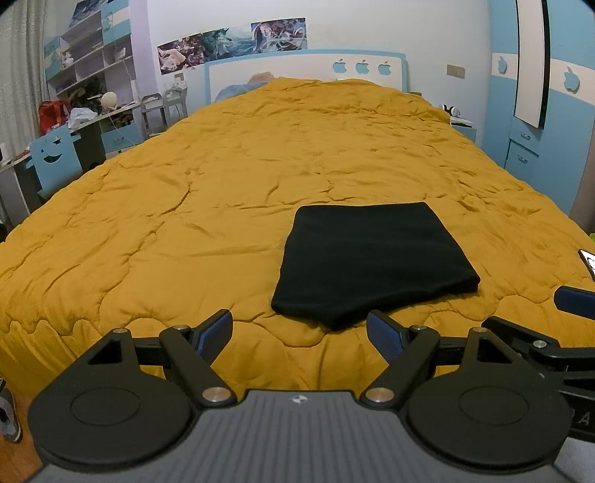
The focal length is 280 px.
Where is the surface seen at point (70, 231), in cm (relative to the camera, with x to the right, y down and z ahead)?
(-52.5, -3.8, 48.0)

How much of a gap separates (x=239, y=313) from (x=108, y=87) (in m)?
2.681

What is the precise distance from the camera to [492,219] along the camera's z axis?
42.6cm

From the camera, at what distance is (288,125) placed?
1.159 meters

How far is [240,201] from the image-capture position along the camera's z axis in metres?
0.557

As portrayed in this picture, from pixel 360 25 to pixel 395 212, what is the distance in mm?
1973

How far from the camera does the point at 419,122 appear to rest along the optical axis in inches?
47.39

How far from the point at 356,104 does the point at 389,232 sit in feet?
4.193

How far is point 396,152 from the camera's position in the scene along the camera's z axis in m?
0.771

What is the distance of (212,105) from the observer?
4.422ft

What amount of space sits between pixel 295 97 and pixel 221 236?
1.346 meters

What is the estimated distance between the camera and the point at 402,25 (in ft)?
4.850

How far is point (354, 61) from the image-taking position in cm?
167.7

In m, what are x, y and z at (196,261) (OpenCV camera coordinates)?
(-0.134, 0.017, 0.352)

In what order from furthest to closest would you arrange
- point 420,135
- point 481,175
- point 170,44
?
point 170,44 → point 420,135 → point 481,175

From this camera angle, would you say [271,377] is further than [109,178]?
No

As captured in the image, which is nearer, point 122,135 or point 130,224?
point 130,224

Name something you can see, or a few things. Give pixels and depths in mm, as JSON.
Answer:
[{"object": "mustard-yellow quilt", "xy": [186, 208], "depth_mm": 545}, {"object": "pants", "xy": [372, 260], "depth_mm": 321}]
